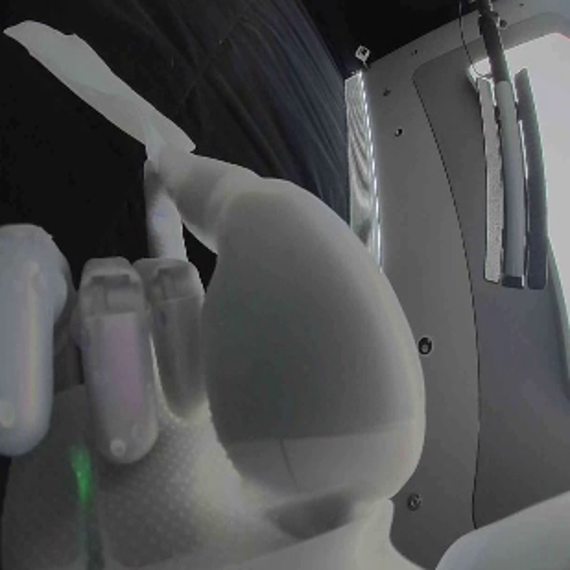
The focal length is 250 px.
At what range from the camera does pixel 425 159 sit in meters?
1.60

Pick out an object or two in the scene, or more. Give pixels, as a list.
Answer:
- pale strip (98, 100)

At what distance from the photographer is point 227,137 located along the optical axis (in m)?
0.82

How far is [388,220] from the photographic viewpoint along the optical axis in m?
1.62

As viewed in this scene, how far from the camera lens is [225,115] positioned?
2.694ft

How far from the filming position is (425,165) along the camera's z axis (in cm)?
158.6

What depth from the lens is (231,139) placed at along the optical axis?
0.84 meters

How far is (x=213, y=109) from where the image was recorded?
0.76 meters
